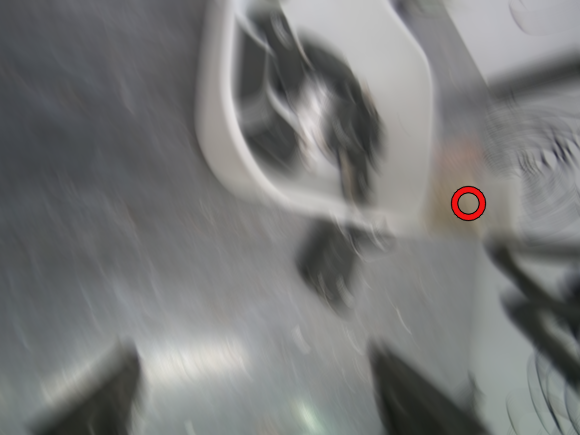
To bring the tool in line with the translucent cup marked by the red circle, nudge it right.
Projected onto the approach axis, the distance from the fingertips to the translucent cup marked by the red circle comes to 16.6 centimetres.
